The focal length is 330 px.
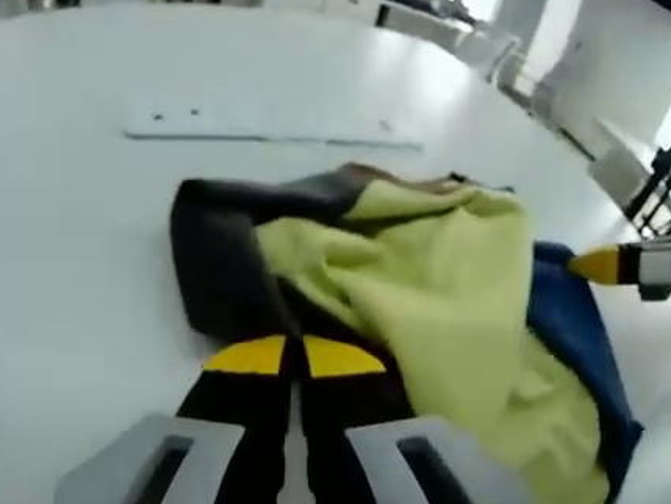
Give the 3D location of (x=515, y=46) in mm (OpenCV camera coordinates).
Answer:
(1369, -1380, 1798)

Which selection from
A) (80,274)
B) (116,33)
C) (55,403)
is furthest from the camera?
(116,33)

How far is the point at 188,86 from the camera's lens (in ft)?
0.958

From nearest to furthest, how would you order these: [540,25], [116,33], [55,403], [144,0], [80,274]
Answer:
[55,403] → [80,274] → [116,33] → [144,0] → [540,25]

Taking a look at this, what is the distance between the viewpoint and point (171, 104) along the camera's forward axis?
26.2 cm

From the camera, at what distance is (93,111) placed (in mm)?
224

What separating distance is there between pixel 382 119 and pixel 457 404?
1.031 ft

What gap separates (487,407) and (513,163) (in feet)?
1.215

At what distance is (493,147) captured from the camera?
15.93 inches

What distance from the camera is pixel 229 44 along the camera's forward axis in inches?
16.03

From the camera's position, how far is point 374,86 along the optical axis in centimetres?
42.5

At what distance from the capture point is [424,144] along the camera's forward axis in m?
0.341

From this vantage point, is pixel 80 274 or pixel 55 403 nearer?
pixel 55 403

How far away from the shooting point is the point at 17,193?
14.7cm

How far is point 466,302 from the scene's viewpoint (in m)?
0.146

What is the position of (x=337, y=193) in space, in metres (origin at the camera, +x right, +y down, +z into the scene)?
(0.001, -0.031, 0.175)

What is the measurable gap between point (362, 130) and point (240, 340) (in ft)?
0.843

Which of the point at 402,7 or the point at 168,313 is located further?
the point at 402,7

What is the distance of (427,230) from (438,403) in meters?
0.095

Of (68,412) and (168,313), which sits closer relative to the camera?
(68,412)

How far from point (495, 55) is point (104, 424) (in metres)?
2.686

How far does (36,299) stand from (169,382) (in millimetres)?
86

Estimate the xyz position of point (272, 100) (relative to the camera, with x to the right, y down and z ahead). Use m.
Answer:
(-0.063, -0.155, 0.314)
